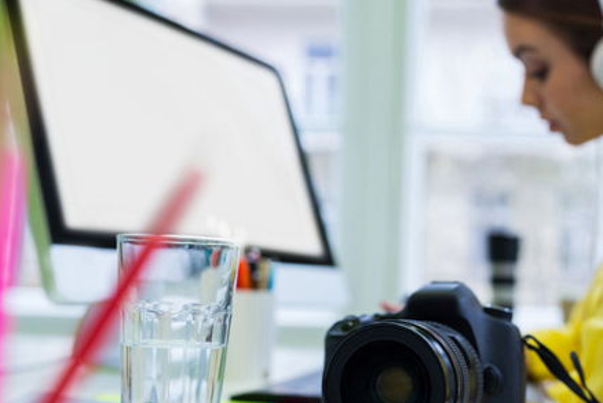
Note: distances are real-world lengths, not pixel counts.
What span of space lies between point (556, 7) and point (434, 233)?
3.24 ft

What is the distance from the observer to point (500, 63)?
2046 millimetres

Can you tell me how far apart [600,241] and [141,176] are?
131 cm

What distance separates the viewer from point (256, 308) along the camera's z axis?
2.92 feet

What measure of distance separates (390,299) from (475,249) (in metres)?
0.30

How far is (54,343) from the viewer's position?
1538 mm

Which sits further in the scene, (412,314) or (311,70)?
(311,70)

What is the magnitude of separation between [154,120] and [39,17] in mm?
189

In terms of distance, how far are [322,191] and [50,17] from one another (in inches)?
44.3

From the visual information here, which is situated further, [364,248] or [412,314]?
[364,248]

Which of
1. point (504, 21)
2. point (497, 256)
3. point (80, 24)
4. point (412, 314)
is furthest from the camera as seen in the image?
point (497, 256)

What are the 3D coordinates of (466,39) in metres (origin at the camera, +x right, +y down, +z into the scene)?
(0.42, -0.41, 2.06)

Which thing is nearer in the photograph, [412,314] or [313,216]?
[412,314]

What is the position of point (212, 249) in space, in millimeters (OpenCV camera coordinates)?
(-53, 29, 501)

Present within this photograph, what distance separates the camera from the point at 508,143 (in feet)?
6.55

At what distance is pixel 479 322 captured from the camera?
57 cm

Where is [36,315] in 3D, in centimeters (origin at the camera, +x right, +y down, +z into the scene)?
(-61, 26, 194)

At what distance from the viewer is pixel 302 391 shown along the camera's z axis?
2.48ft

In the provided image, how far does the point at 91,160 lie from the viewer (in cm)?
93

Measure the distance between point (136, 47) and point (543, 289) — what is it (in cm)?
131

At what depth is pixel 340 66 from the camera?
6.49ft

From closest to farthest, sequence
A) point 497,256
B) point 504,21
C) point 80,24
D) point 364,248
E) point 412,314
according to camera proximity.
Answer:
point 412,314, point 80,24, point 504,21, point 497,256, point 364,248

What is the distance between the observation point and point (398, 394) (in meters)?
0.50
